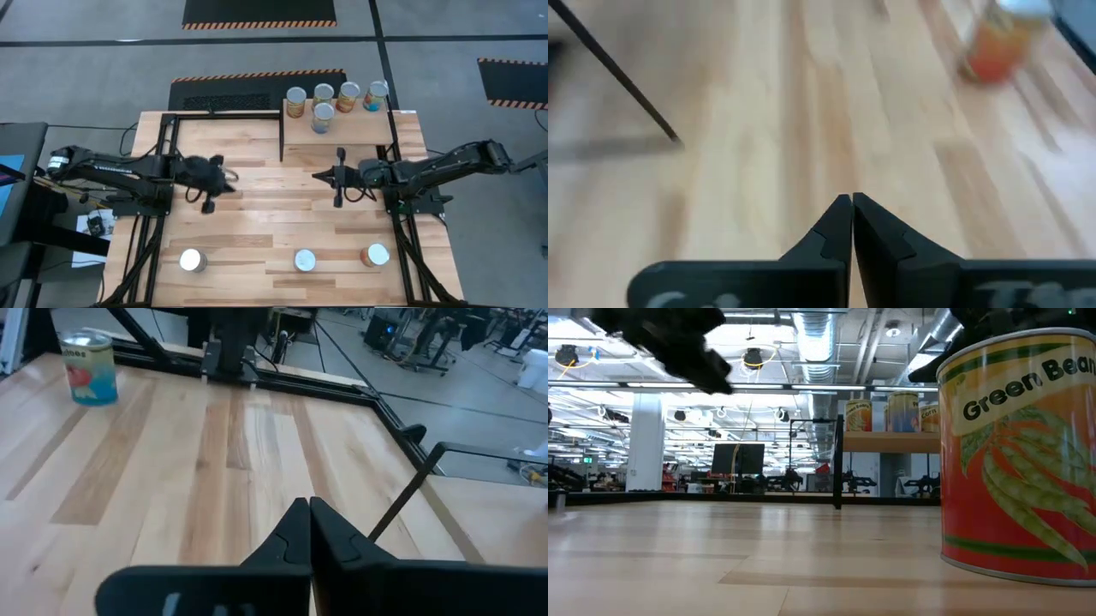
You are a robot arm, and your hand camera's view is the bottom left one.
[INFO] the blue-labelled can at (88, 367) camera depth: 41.8 cm.
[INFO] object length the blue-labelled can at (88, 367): 11.8 cm.
